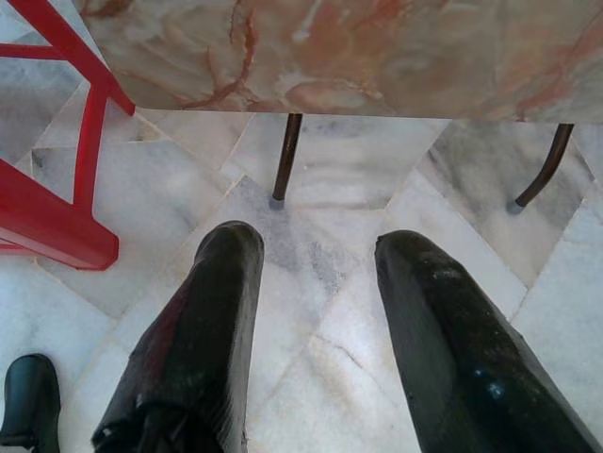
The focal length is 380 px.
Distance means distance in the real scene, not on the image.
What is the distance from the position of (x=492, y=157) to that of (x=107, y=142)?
0.761 meters

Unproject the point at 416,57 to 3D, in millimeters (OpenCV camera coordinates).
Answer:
(121, -165, 379)

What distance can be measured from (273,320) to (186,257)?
190 mm

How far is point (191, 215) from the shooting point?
68.7 cm

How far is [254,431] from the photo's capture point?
0.620 metres

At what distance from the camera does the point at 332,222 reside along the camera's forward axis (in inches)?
28.07

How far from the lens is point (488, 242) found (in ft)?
2.424

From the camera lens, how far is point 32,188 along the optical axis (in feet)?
1.480

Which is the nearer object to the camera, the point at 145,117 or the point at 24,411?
the point at 24,411

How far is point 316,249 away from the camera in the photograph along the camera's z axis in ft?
2.291

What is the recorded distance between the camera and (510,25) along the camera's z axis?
1.114 feet

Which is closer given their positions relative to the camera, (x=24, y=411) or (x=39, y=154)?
(x=24, y=411)

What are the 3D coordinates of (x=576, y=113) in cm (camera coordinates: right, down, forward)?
(36.7, -14.0, 49.1)

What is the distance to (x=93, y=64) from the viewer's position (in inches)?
22.94

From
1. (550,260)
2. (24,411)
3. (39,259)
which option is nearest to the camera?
(24,411)

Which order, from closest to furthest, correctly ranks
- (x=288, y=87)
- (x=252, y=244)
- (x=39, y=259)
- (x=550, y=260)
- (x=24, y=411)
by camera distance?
(x=252, y=244) < (x=288, y=87) < (x=24, y=411) < (x=39, y=259) < (x=550, y=260)

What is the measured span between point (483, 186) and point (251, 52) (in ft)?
1.926

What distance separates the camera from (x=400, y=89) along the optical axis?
0.431 metres

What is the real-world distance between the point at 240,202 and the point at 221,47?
0.367 m

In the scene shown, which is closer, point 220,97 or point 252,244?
point 252,244

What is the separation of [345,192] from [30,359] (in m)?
0.598

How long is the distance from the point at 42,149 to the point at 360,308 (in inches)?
25.30

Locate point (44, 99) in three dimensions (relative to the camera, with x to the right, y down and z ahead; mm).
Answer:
(-473, -227, 707)
